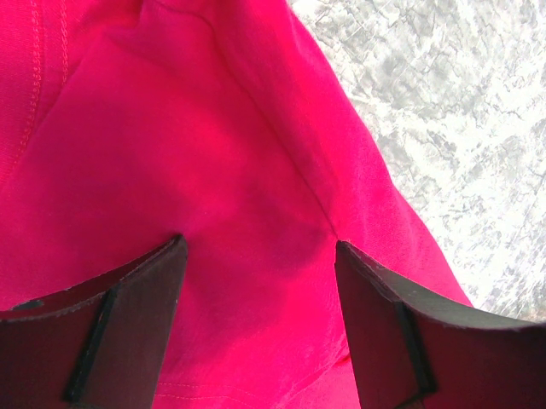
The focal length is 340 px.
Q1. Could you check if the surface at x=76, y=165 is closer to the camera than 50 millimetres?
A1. No.

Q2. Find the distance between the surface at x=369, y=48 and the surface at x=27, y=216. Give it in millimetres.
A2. Approximately 173 millimetres.

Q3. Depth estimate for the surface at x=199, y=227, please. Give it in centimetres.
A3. Approximately 14.8 centimetres.

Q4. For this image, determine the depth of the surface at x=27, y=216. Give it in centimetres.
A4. Approximately 12.0 centimetres.

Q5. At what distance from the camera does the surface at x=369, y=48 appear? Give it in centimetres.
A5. Approximately 17.4 centimetres.

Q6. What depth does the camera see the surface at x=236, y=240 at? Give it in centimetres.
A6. Approximately 15.7 centimetres.

